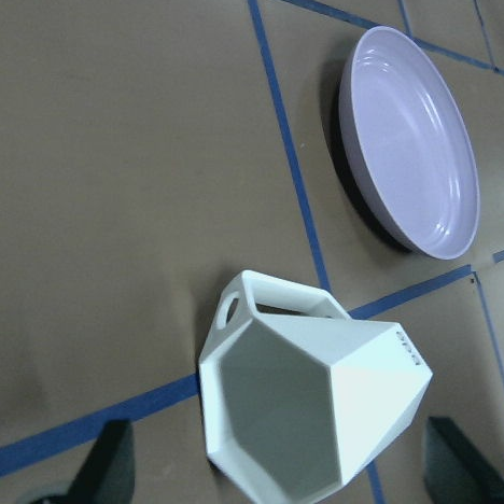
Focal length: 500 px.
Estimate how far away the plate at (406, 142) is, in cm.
39.8
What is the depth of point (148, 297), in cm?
23.2
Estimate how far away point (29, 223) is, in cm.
20.2
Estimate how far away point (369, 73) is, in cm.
41.5
